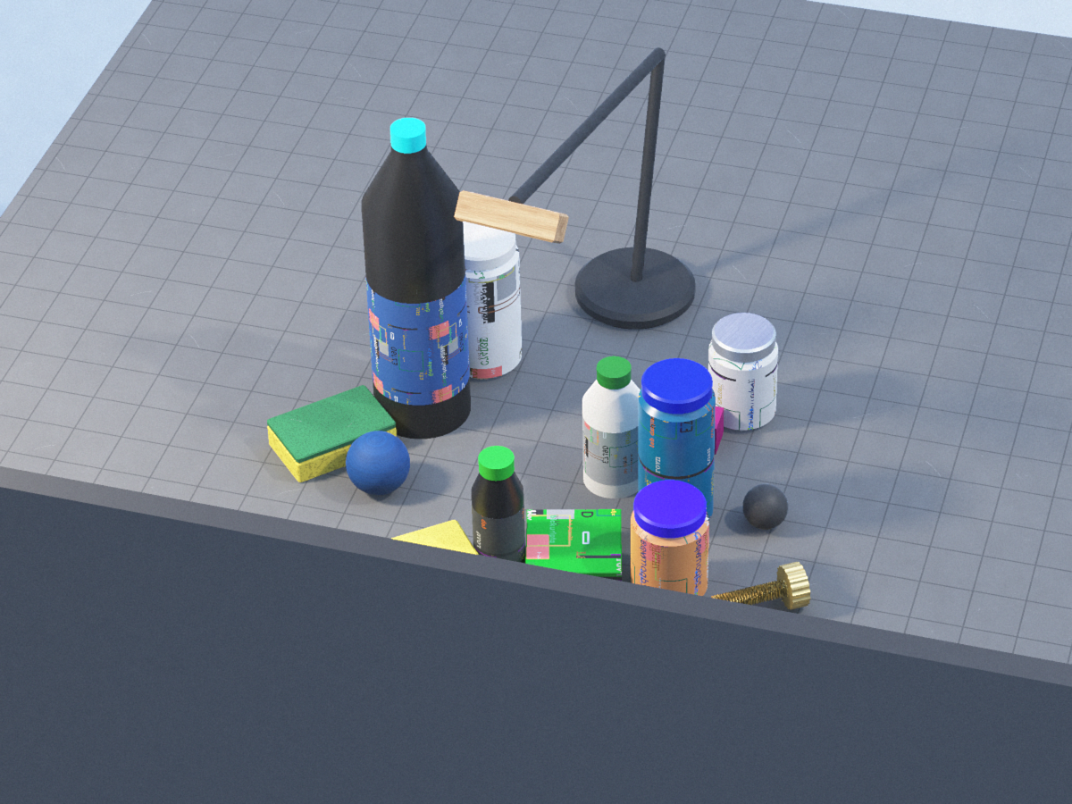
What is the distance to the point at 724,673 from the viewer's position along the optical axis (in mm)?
2142

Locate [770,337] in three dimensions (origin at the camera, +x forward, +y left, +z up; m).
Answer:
(2.890, -0.208, 0.057)

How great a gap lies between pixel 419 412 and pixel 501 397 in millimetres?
98

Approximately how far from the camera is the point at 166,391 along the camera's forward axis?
2998 millimetres

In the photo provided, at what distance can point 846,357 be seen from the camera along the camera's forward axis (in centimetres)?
301.7

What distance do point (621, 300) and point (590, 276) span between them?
1.86 inches

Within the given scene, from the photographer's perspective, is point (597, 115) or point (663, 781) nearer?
point (663, 781)

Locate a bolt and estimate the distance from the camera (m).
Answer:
(783, 588), 2.744 m

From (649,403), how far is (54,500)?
2.233 ft

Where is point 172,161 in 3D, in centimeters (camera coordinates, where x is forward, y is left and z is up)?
(327.9, 36.6, 24.2)

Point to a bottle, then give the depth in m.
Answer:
(498, 506), 2.737 m

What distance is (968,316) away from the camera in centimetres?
306.1

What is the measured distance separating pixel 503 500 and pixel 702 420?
0.182 meters

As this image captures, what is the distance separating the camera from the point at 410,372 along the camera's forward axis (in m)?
2.889

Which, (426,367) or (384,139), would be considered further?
(384,139)

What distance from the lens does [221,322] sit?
10.088 feet

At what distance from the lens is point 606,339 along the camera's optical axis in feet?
9.987

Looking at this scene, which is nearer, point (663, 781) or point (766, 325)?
point (663, 781)

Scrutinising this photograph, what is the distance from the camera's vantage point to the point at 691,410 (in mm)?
2743
